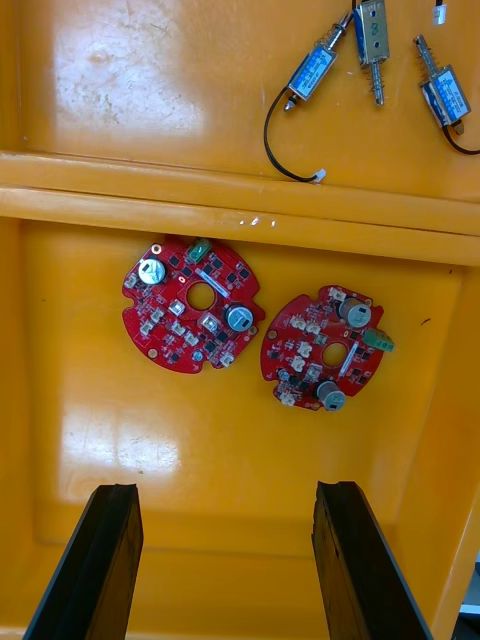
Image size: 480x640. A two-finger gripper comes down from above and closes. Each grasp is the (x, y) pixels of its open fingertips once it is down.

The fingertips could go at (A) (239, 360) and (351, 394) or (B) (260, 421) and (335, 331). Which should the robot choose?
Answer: A

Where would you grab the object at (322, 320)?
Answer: [[242, 365], [354, 406]]

